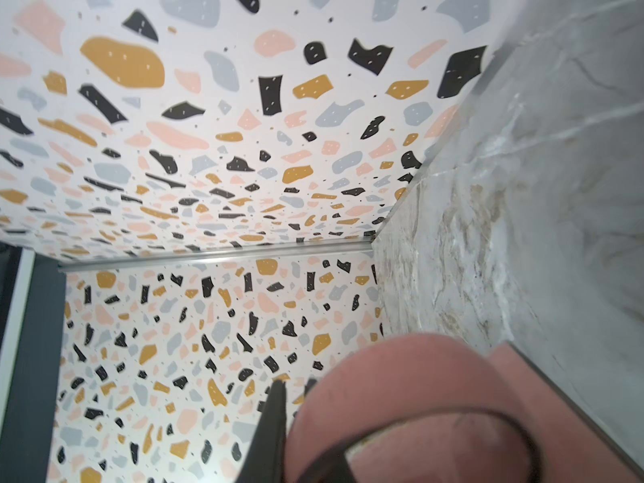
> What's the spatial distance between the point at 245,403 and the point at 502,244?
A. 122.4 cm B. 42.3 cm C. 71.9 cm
C. 71.9 cm
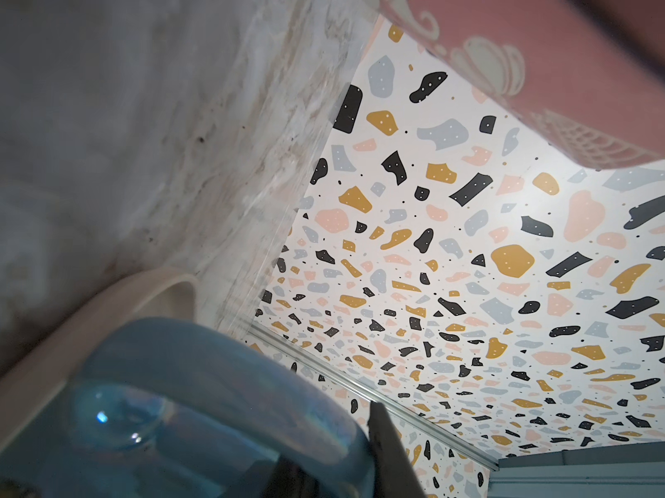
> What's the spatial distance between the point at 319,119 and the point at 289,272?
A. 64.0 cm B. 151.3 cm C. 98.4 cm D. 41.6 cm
D. 41.6 cm
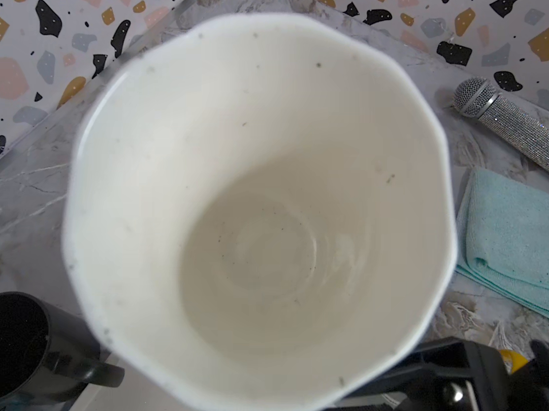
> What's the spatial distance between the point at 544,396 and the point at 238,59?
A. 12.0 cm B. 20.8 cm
A. 12.0 cm
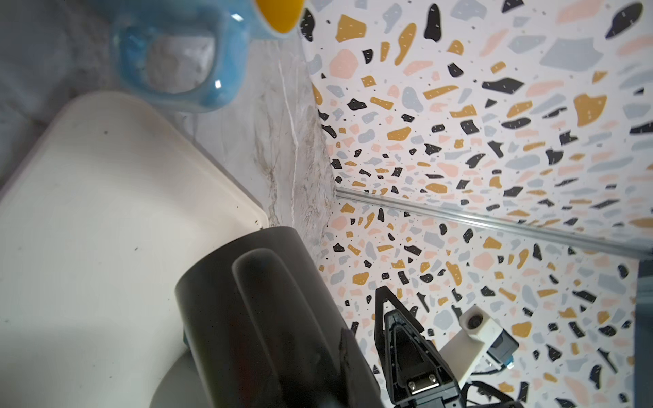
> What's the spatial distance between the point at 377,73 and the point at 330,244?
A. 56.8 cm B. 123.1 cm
A. 56.8 cm
